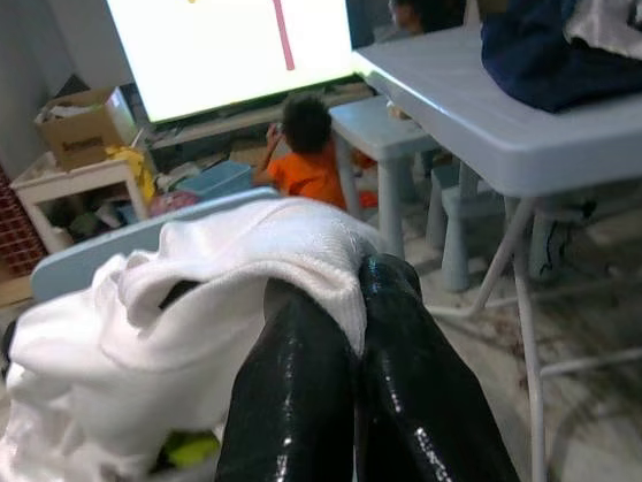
[request] How far away does the surface at column 524, row 209 sit from the point where this was shot?
(A) 77 cm (B) 37 cm
[reply] A
[request] How far is the surface at column 564, row 134 from me, looking through this camera?
(A) 57 cm (B) 40 cm (C) 29 cm
[reply] B
[request] What's the distance to the surface at column 573, row 33 from the camera position?
(A) 30 cm (B) 50 cm
[reply] B
[request] what's the real distance the surface at column 516, row 169 to the surface at column 524, row 209
(A) 75 cm (B) 148 cm (C) 38 cm (D) 292 cm
[reply] C
[request] quick q: the surface at column 539, row 382 under 130 cm from the cam?
(A) Yes (B) No
[reply] A
[request] Is the surface at column 516, row 169 more in the foreground than the surface at column 543, row 365?
(A) No (B) Yes
[reply] B
[request] Is the surface at column 399, row 154 more distant from the camera than 70 cm?
(A) Yes (B) No
[reply] A
